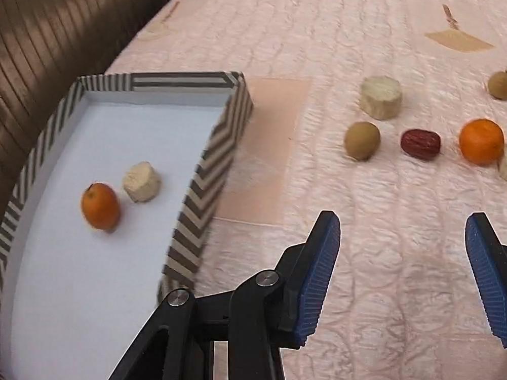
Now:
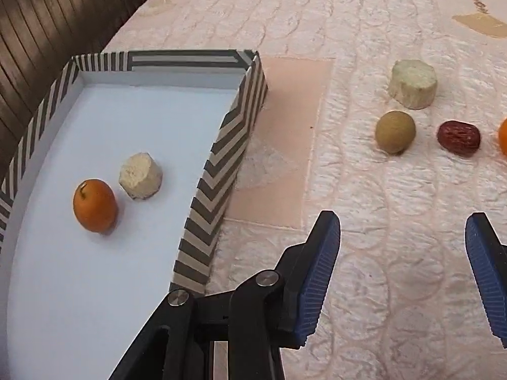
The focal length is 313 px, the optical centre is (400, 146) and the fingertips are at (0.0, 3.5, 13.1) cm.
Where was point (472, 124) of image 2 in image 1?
[433, 131]
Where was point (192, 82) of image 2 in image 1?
[187, 100]
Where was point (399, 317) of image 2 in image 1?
[364, 302]
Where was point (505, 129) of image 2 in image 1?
[464, 134]
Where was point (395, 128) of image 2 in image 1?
[361, 137]
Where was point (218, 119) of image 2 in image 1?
[207, 131]
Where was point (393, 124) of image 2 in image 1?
[360, 133]
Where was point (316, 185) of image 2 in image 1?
[292, 188]
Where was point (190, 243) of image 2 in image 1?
[182, 233]
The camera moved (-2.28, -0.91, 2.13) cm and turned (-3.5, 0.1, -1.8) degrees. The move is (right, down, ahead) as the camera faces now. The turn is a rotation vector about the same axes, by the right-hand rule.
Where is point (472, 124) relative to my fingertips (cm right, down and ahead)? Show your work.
Match in image 1: (433, 131)
Lens distortion: small
With the camera's turn undone = (433, 131) rotated by (3.5, -0.1, 1.8) degrees = (433, 113)
Disparity in x = 433 - 472 = -39 px
Pixels from centre = 433 - 400 = 33 px
Depth = (focal length * move right - pixels from centre * move ahead) / disparity = (313 * (-2.28) - 33 * 2.13) / (-39) = (-713.64 - 70.29) / (-39) = -783.93 / (-39) = 20.1 cm
Right of the camera = (x - centre x) * depth / focal length = (472 - 400) * 20.1 / 313 = 4.6 cm
Down from the camera = (y - centre y) * depth / focal length = (124 - 146) * 20.1 / 313 = -1.4 cm
From the fingertips = (right, down, depth) - fingertips = (4.6, -1.4, 20.1) - (0.0, 3.5, 13.1) = (4.6, -4.9, 7.0) cm
Between the fingers? no
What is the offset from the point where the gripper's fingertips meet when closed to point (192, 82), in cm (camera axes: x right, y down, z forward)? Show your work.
Match in image 1: (187, 100)
Lens distortion: too large to triangulate
Estimated depth ≈ 19.4 cm
Right of the camera ≈ -15.7 cm
Down from the camera ≈ -4.9 cm
From the fingertips = (right, down, depth) - fingertips = (-15.7, -4.9, 19.4) - (0.0, 3.5, 13.1) = (-15.7, -8.4, 6.3) cm
Between the fingers? no
